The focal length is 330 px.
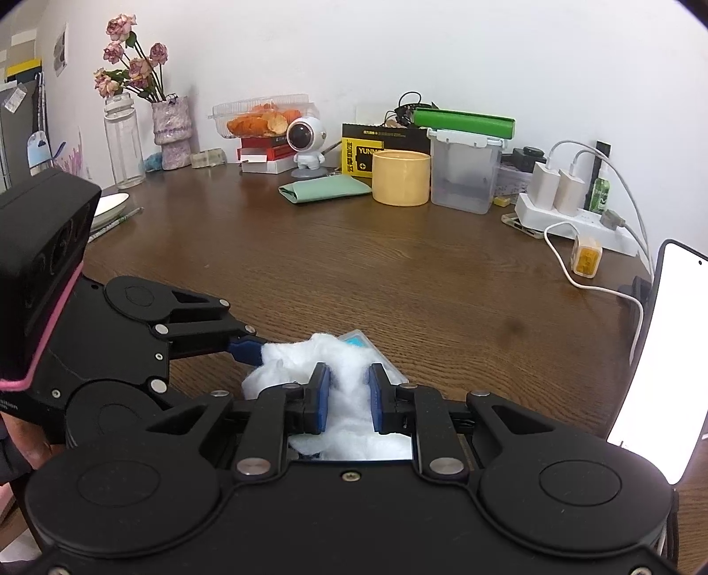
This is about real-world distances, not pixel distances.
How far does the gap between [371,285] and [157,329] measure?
0.203 m

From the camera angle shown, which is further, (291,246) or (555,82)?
(555,82)

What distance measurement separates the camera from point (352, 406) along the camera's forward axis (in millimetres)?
127

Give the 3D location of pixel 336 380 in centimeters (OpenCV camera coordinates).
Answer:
(-0.6, 3.8, 13.4)

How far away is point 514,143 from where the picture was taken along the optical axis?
52.7cm

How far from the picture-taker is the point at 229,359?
0.744 ft

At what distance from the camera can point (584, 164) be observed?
0.469 metres

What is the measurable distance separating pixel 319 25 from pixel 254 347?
0.741m

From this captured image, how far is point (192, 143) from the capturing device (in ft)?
2.977

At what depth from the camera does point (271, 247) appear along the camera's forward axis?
37.8 cm

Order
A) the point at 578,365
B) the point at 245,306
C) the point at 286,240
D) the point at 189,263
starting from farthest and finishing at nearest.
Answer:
the point at 286,240, the point at 189,263, the point at 245,306, the point at 578,365

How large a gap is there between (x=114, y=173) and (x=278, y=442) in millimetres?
1005

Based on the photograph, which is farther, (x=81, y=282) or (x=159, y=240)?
(x=159, y=240)

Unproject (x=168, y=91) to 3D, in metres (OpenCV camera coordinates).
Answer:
(-0.628, -0.682, 0.855)

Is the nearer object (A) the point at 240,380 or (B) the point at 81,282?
(B) the point at 81,282

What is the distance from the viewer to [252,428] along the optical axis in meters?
0.069

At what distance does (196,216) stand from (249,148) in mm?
299

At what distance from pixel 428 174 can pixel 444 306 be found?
283 millimetres

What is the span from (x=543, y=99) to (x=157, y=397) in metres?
0.682

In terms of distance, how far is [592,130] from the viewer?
1.419ft

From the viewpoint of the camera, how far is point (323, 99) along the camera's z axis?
2.182ft

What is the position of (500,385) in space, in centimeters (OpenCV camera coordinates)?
(10.2, 6.6, 20.0)

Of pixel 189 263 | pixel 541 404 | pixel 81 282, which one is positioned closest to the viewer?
pixel 81 282
